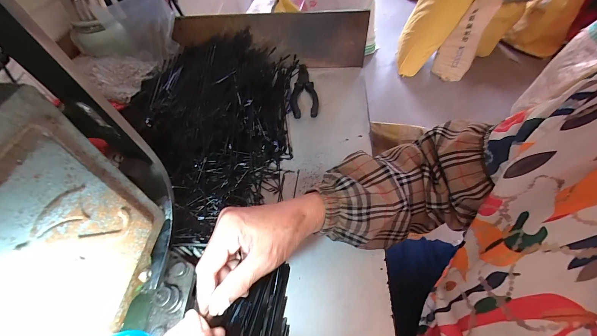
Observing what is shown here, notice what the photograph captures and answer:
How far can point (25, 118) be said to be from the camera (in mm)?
106

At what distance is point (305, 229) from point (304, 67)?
43.0cm

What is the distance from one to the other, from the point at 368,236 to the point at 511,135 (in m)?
0.168

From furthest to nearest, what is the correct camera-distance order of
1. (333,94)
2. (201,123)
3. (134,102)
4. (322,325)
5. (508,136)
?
(333,94) > (134,102) > (201,123) > (322,325) > (508,136)

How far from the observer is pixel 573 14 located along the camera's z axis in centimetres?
179.6

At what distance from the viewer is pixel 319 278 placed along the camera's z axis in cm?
30.2

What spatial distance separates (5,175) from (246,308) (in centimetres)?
24.3

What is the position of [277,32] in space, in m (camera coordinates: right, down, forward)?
(-0.044, -0.282, 0.530)

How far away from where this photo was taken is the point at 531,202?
8.92 inches

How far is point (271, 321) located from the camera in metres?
0.273

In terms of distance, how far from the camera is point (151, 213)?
18.3cm

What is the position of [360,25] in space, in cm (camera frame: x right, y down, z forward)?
(12.0, -27.8, 49.8)

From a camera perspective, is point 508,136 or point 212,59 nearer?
point 508,136

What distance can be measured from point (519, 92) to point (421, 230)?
2.265 metres

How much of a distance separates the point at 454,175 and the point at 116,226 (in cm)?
29.8

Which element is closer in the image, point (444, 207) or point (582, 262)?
point (582, 262)

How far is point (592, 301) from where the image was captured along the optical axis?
0.169 meters

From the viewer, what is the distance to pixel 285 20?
0.499 metres

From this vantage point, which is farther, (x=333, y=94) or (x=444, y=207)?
(x=333, y=94)

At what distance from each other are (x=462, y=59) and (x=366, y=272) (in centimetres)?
187.3

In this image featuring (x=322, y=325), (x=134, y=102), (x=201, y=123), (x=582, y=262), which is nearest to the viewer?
(x=582, y=262)

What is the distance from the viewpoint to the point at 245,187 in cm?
36.8

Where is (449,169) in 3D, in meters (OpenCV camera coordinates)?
(0.162, 0.002, 0.274)
